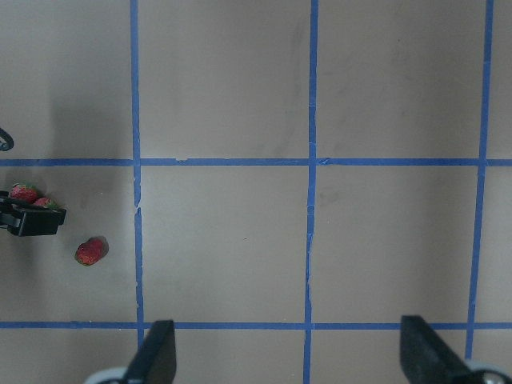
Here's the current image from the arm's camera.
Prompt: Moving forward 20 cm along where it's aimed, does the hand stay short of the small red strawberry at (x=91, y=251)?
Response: yes

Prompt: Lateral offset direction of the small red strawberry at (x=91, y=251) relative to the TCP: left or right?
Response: left

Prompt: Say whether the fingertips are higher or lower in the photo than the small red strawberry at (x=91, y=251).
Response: lower

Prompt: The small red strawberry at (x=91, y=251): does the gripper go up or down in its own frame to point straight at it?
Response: down

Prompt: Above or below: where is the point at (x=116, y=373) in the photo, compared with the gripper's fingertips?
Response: below

